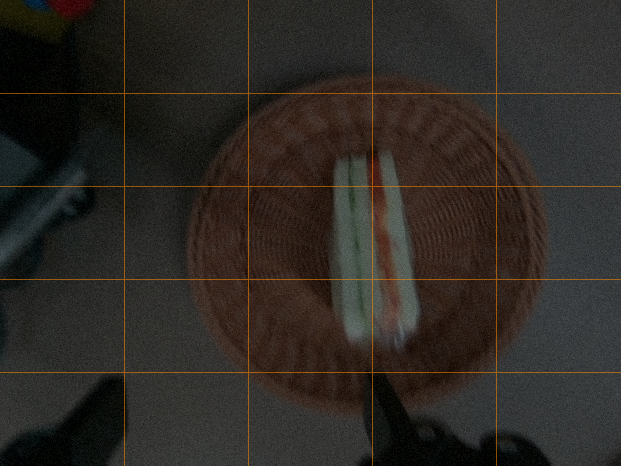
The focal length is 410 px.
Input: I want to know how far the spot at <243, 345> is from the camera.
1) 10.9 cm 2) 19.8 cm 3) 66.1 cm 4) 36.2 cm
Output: 4)
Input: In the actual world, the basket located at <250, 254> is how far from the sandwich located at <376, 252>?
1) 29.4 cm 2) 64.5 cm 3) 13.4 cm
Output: 3)
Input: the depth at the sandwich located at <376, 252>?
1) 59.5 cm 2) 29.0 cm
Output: 2)
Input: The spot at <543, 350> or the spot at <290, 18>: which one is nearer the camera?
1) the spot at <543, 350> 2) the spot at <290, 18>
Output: 2)
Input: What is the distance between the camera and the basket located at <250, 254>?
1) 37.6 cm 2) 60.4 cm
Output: 1)
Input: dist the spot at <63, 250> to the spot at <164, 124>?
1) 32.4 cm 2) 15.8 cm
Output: 2)
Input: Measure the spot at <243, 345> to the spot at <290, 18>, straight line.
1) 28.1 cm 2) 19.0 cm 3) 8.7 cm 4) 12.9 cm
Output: 1)
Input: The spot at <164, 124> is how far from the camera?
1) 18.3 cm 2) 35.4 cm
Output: 2)
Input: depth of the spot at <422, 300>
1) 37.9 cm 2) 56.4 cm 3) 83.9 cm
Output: 1)
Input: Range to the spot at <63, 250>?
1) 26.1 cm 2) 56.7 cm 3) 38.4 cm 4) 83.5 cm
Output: 3)
